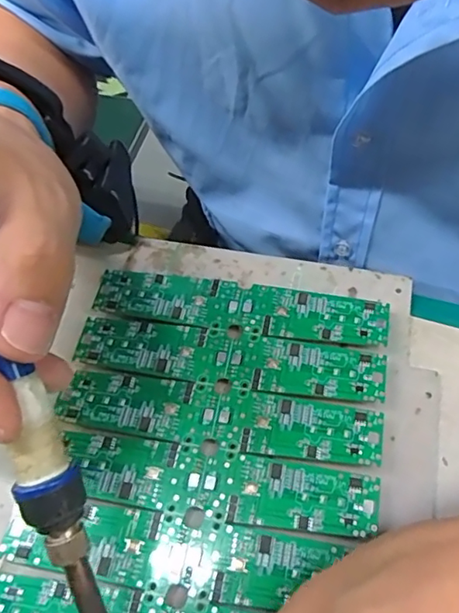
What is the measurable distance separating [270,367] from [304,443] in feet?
0.13

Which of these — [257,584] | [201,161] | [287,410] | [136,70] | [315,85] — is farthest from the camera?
[201,161]

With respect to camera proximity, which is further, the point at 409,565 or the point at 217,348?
the point at 217,348

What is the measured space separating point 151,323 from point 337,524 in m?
0.13

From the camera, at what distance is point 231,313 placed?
0.27 meters

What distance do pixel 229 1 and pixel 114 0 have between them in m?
0.07

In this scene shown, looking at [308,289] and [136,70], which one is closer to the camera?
[308,289]

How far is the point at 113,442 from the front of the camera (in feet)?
0.78

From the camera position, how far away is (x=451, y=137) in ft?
0.83

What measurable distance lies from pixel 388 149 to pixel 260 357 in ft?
0.44

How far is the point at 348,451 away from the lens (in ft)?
0.73

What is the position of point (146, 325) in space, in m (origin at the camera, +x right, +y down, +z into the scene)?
(-0.040, 0.010, 0.266)

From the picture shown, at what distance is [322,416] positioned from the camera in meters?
0.23

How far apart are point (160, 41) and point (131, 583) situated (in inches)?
10.57

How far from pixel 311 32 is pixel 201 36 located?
69 mm

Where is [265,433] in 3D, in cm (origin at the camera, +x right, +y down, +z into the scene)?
(1.7, 5.6, 23.2)

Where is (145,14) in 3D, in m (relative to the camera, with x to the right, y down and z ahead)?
(-0.043, -0.154, 0.284)

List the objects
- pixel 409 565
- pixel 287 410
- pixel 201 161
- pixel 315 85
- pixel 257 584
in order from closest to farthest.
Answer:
pixel 409 565, pixel 257 584, pixel 287 410, pixel 315 85, pixel 201 161

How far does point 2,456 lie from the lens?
25.0 cm

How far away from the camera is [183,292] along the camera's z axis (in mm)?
274

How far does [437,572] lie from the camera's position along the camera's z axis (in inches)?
5.73

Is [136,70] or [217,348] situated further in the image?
[136,70]

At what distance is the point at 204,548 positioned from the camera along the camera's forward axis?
0.695 ft
